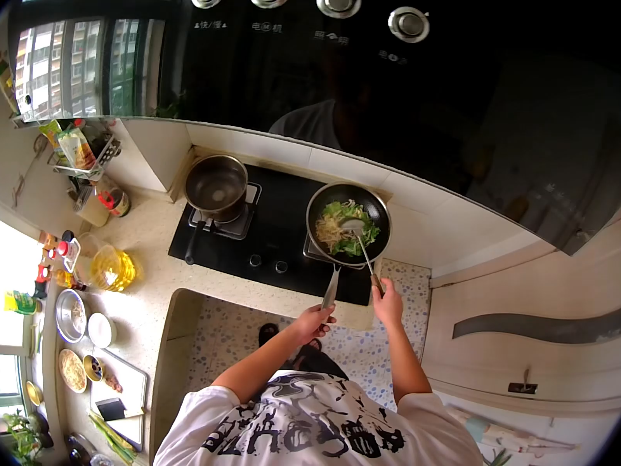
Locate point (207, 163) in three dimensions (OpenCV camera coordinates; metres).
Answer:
(-0.365, -0.244, 0.770)

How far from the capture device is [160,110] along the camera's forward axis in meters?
1.079

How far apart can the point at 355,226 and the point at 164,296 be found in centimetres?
71.8

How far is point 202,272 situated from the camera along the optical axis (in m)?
0.784

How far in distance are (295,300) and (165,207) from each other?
638 mm

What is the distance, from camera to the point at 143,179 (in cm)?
70.3

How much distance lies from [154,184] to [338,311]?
2.689ft

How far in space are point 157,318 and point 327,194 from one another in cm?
75.9

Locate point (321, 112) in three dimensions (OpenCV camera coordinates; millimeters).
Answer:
(24, -239, 433)

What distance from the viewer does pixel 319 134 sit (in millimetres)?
429

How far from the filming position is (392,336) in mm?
529

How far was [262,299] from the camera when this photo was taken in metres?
0.791

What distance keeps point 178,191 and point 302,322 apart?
0.715 m

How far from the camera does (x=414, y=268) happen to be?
1.890 metres

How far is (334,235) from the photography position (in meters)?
0.807

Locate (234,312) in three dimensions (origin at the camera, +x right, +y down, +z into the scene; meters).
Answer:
(-0.493, 0.526, 1.459)

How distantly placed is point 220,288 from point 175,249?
9.05 inches

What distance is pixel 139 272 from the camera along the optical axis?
737 mm

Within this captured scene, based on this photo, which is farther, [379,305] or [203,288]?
[203,288]
